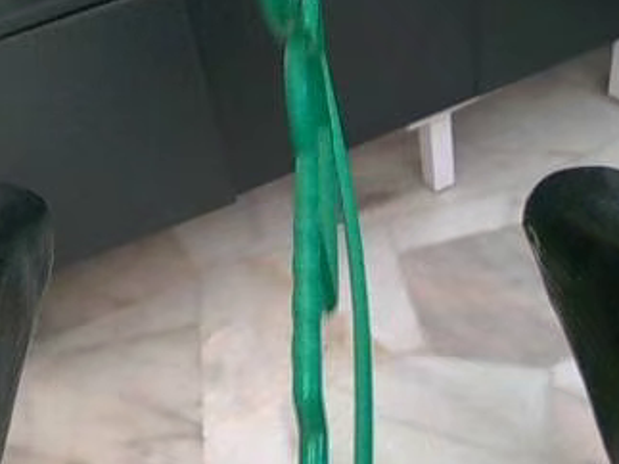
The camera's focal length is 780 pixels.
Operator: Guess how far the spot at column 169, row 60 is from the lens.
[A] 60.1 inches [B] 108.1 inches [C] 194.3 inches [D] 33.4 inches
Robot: D
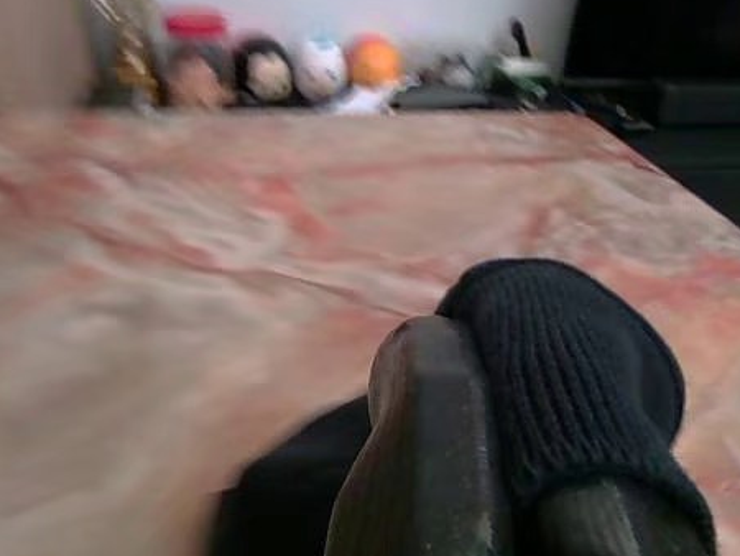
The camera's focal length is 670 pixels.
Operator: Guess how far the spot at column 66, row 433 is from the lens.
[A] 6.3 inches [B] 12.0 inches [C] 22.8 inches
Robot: B
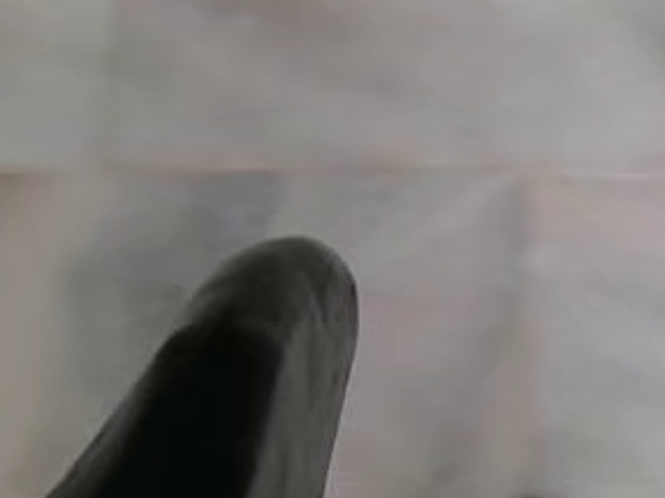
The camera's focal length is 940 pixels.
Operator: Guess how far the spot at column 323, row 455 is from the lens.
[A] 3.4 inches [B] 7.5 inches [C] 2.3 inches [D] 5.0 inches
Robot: A
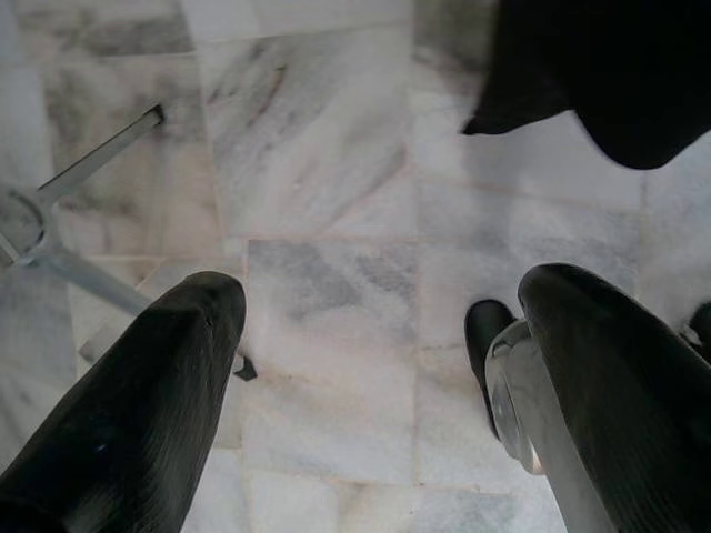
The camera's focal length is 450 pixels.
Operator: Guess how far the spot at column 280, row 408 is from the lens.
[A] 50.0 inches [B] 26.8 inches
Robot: B
